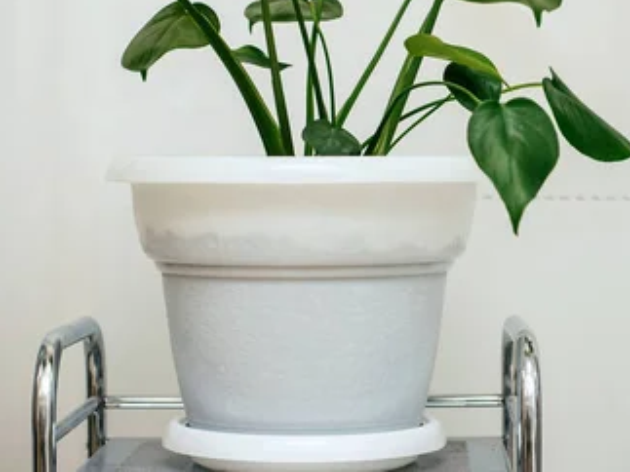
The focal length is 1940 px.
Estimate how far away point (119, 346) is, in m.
1.90
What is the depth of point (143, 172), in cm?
142.1
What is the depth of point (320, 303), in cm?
141.6
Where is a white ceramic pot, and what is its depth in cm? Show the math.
Location: (303, 283)
Edges: (143, 248), (439, 299)
Size in the image = √((439 − 143)² + (299 − 248)²) = 300 px
Actual size ≈ 22.0 cm
Depth = focal length × actual size / size in the image = 1940 × 22.0 / 300 = 142.3 cm
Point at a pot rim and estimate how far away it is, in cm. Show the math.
Location: (289, 168)
Edges: (106, 176), (476, 168)
Size in the image = √((476 − 106)² + (176 − 168)²) = 370 px
Actual size ≈ 26.6 cm
Depth = focal length × actual size / size in the image = 1940 × 26.6 / 370 = 139.5 cm
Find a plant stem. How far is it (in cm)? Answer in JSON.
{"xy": [196, 14], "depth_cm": 152.4}
